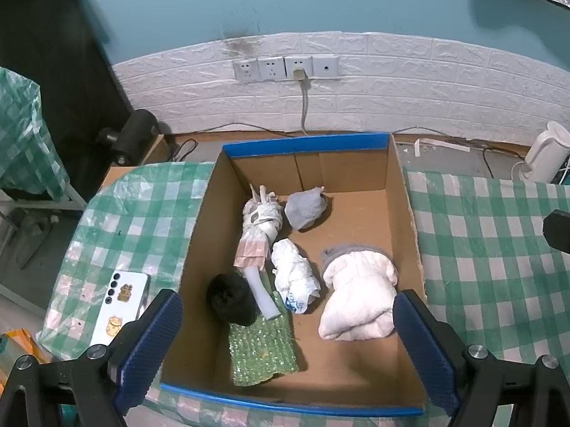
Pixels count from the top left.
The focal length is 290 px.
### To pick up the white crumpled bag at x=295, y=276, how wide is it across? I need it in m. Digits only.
0.045

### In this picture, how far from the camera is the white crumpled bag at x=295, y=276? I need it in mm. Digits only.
313

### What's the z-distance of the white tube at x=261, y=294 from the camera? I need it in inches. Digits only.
12.7

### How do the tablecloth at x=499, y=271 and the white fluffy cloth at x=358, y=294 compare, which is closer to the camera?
white fluffy cloth

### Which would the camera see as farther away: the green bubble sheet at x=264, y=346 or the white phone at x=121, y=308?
white phone

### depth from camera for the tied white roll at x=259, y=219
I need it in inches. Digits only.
14.5

